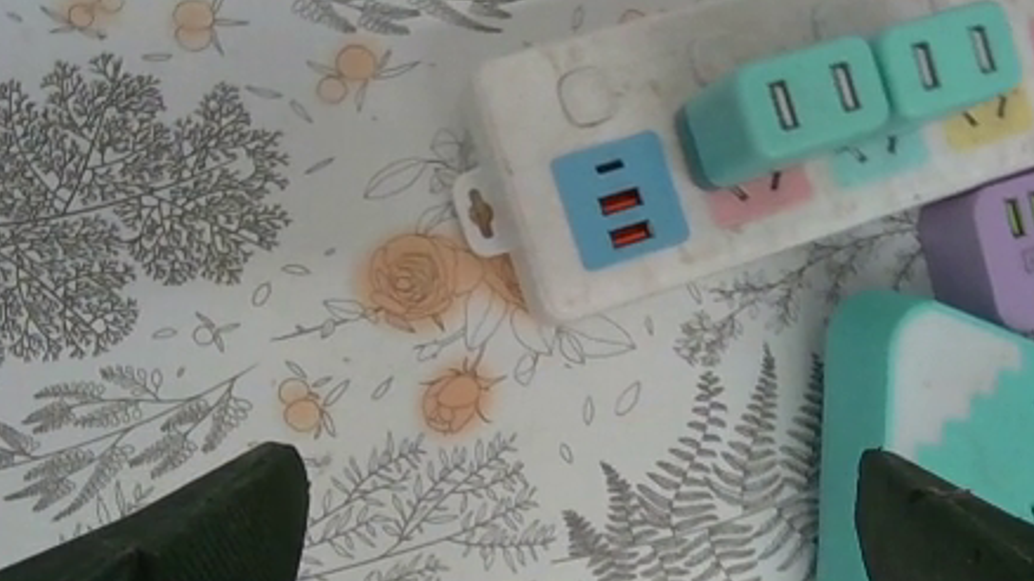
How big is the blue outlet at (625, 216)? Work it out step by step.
Actual size: about 3.3 cm
Edge pixels: (603, 145), (637, 255)
Size in pixels = sqrt((637 - 603)^2 + (255 - 145)^2) = 115 px
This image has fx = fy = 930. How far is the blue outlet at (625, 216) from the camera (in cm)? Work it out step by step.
Distance from the camera = focal length * actual size / size in pixels = 930 * 3.3 / 115 = 26.7 cm
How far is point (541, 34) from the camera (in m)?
0.293
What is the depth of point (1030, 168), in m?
0.302
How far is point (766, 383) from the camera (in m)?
0.310
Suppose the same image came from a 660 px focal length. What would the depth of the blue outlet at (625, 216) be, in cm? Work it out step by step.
Distance from the camera = focal length * actual size / size in pixels = 660 * 3.3 / 115 = 18.9 cm
